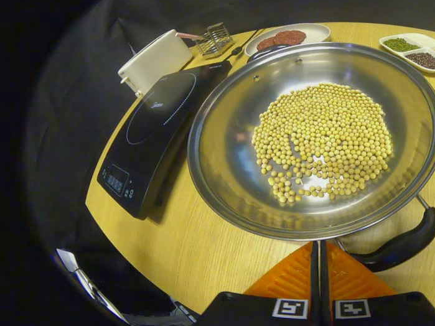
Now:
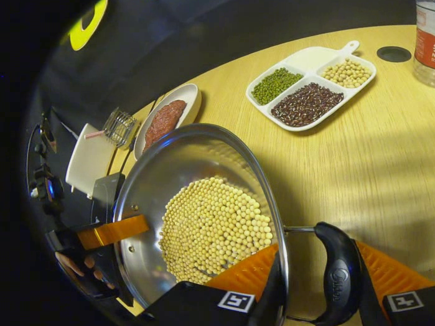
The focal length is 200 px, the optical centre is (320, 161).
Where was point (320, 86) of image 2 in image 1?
[433, 56]
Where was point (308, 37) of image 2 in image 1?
[410, 26]
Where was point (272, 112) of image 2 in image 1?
[406, 58]
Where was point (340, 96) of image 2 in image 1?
out of view
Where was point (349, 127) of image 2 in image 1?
out of view
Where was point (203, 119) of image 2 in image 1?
hidden
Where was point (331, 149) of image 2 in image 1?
out of view
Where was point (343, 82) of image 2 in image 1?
out of view
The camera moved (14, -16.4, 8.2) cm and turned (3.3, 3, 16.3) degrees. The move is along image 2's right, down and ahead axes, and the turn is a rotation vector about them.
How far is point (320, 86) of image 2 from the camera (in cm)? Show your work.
Match in image 1: (433, 56)
Lens distortion: too large to triangulate
Depth by eye ≈ 25.2 cm
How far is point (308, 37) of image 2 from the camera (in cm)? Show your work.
Match in image 1: (410, 26)
Lens distortion: too large to triangulate
Depth by eye ≈ 38.0 cm
